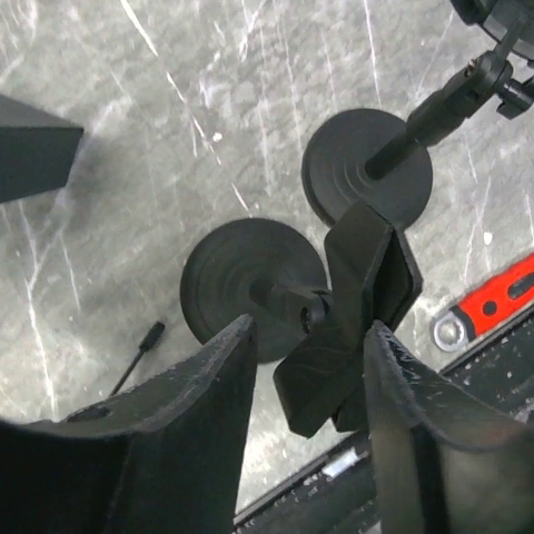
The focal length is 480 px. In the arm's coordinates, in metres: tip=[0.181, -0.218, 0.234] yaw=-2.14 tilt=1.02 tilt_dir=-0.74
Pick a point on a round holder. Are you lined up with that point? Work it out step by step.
Round holder: pixel (254, 253)
Where the gripper would land if lowered vertically: (308, 326)
Gap right in the picture ≈ 0.005 m (measured in the arm's xy plane; from this camera angle, the point appears left of the landing spot)
Gap up in the picture ≈ 0.053 m
Picture right, in the arm's axes = (cos(yaw), sin(yaw)) = (cos(-2.14), sin(-2.14)) = (-0.539, -0.842)
Picture up, in the arm's axes = (-sin(yaw), cos(yaw)) = (0.842, -0.539)
Move = gap right × picture right + gap up × picture up = 0.005 × (-0.539, -0.842) + 0.053 × (0.842, -0.539) = (0.042, -0.033) m
Goal = tip + move = (0.181, -0.218) + (0.042, -0.033) = (0.223, -0.251) m
Length of the move = √(0.042² + (-0.033)²) = 0.053 m
Lined up (within 0.02 m)? 0.053 ≥ 0.02, so no
